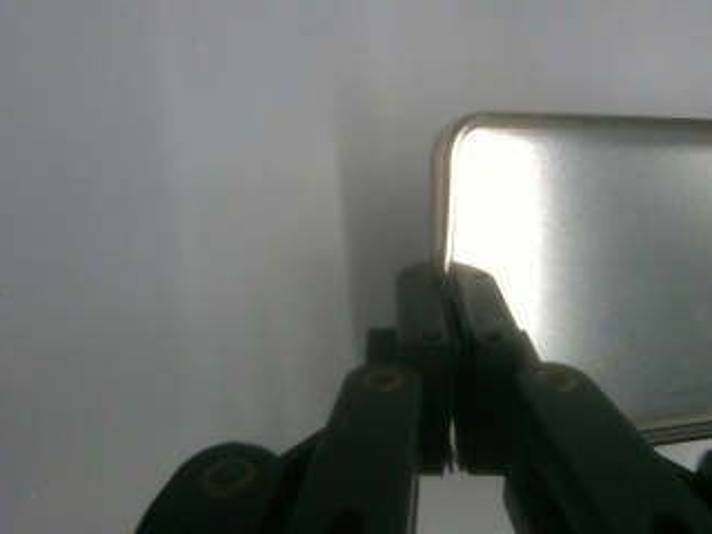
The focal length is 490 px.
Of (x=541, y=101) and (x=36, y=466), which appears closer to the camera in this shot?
(x=36, y=466)

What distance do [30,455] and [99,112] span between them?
84 mm

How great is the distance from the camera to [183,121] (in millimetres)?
129

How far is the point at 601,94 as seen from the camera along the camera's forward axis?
15.3 cm

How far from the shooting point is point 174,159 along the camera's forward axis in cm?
12.8

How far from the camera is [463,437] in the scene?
0.258 ft

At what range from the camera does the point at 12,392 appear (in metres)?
0.120

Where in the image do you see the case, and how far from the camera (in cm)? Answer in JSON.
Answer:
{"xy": [637, 256], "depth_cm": 14.0}

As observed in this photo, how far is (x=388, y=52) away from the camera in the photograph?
5.51 inches

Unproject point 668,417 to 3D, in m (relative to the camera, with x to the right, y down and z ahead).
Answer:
(0.099, 0.048, 0.145)

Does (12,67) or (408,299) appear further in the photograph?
(12,67)

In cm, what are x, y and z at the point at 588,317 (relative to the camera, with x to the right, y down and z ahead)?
(6.8, 1.5, 13.7)

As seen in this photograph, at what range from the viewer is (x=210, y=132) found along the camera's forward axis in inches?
5.11

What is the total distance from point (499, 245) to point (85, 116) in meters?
0.110

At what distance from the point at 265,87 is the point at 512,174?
70 millimetres

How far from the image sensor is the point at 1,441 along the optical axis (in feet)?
0.392

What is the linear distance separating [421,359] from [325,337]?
0.062m
